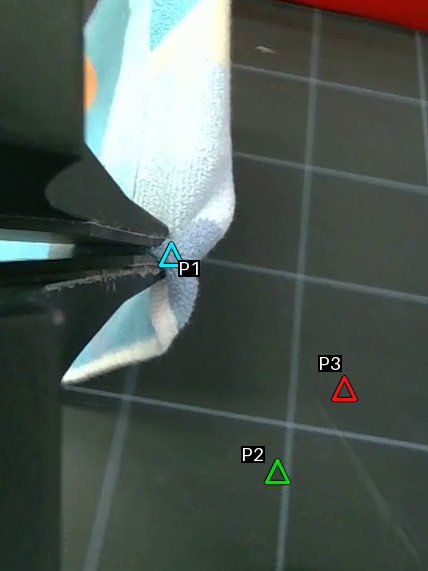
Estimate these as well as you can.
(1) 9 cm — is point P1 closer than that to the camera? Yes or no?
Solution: no
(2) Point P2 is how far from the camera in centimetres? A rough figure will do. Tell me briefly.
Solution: Measured from the camera, point P2 is 32 cm away.
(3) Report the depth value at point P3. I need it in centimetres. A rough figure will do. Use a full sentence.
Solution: From the look of it, point P3 is 35 cm from the camera.
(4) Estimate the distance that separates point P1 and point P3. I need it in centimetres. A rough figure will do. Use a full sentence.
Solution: A straight line from point P1 to point P3 would be 24 cm long.
